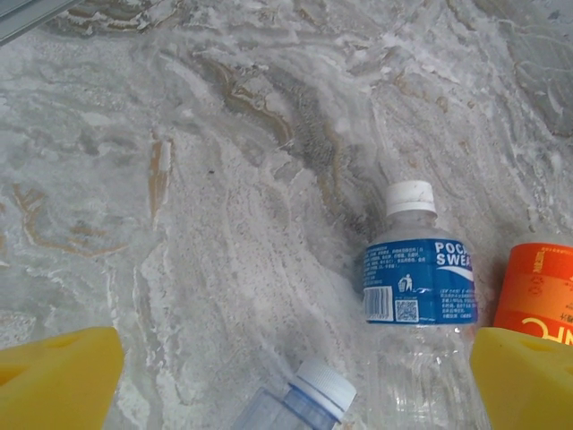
Operator: After a quarter turn clockwise of the image, which of the blue-labelled bottle at (421,308) or the white cap at (317,380) lies closer to the left edge?
Robot: The white cap.
Operator: Swiping the blue-labelled bottle at (421,308) away from the gripper: left or right, from the camera's view?
Robot: Right.
Operator: Scanning sideways across the image, starting from which edge, right or left, would the blue-labelled bottle at (421,308) turn up later?
Robot: Left.
